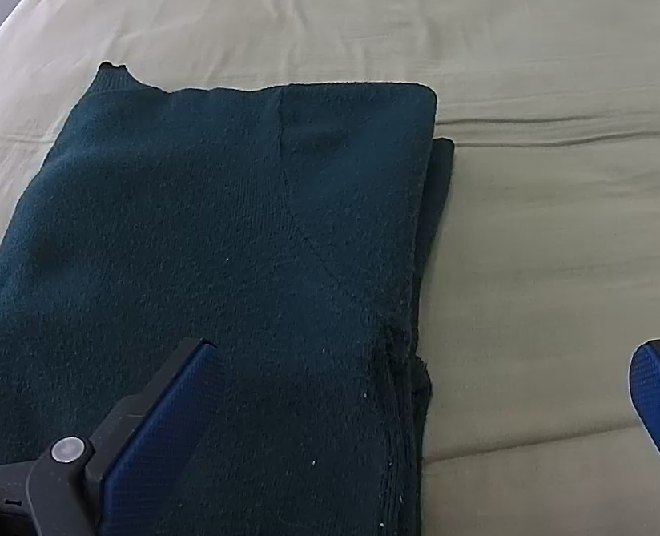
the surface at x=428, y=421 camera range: 0.19 metres
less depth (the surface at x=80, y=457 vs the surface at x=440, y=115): the surface at x=80, y=457
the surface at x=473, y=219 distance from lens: 0.23 metres
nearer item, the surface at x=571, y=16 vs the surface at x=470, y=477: the surface at x=470, y=477
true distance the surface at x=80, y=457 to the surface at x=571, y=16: 0.38 metres
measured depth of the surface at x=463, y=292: 0.22 metres
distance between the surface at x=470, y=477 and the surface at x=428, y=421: 0.03 metres
